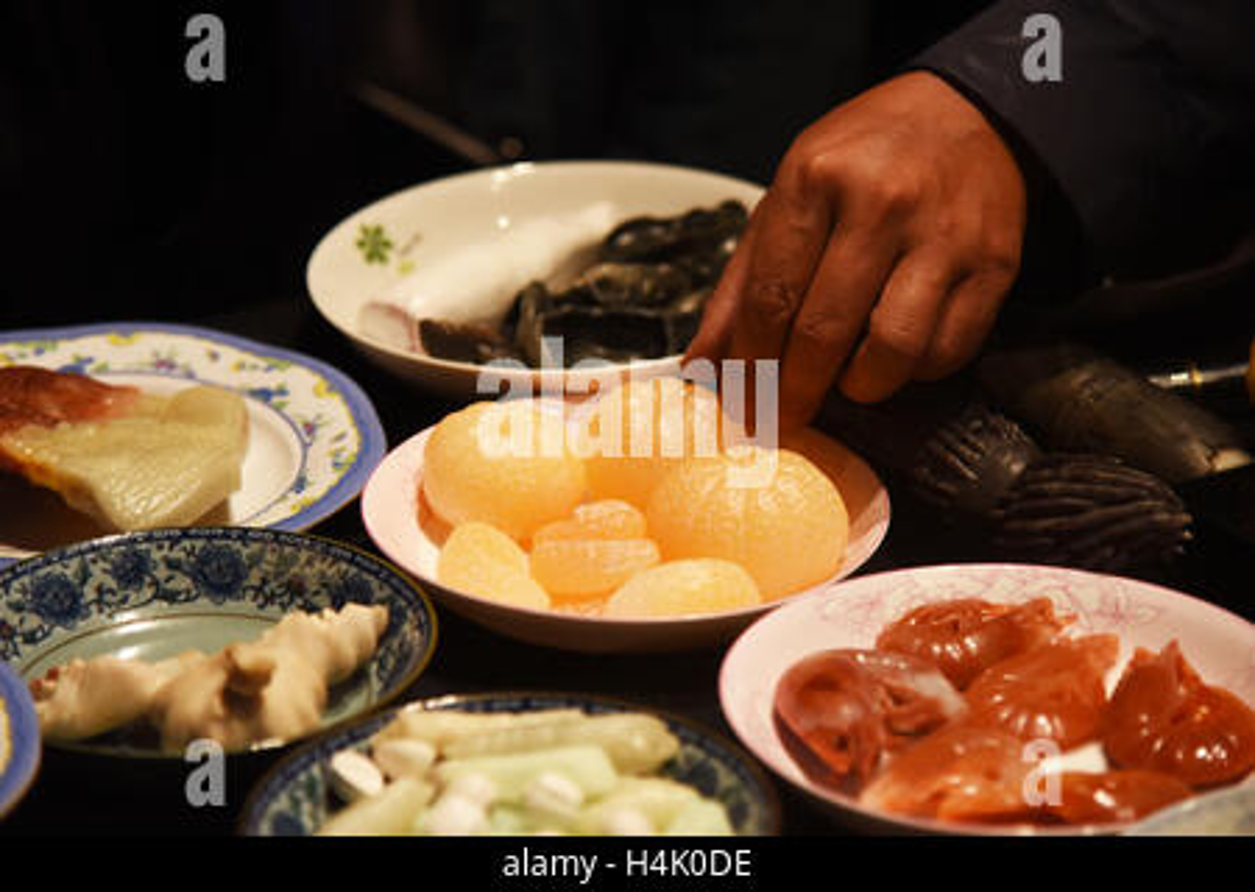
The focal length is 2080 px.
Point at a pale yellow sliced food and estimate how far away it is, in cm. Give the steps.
Pixel: (684, 589)
Endpoints: (606, 603), (754, 583)
Apparent size = √((754 − 606)² + (603 − 583)²) = 149 px
Real size ≈ 4.9 cm
Distance from the camera = focal length × real size ÷ apparent size = 2080 × 4.9 ÷ 149 = 68.4 cm
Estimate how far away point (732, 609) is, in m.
0.69
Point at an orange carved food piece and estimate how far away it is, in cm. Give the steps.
Pixel: (971, 634)
Endpoints: (877, 645), (1066, 620)
Apparent size = √((1066 − 877)² + (645 − 620)²) = 191 px
Real size ≈ 6.3 cm
Distance from the camera = focal length × real size ÷ apparent size = 2080 × 6.3 ÷ 191 = 68.6 cm
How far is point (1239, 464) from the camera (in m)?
0.74
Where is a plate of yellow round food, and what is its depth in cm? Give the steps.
Pixel: (620, 519)
Endpoints: (363, 514), (888, 519)
Apparent size = √((888 − 363)² + (519 − 514)²) = 525 px
Real size ≈ 18.5 cm
Distance from the camera = focal length × real size ÷ apparent size = 2080 × 18.5 ÷ 525 = 73.3 cm
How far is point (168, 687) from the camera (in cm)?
64.1
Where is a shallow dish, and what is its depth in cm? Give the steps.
Pixel: (693, 762)
Endpoints: (257, 784), (759, 767)
Apparent size = √((759 − 257)² + (784 − 767)²) = 502 px
Real size ≈ 14.5 cm
Distance from the camera = focal length × real size ÷ apparent size = 2080 × 14.5 ÷ 502 = 60.1 cm
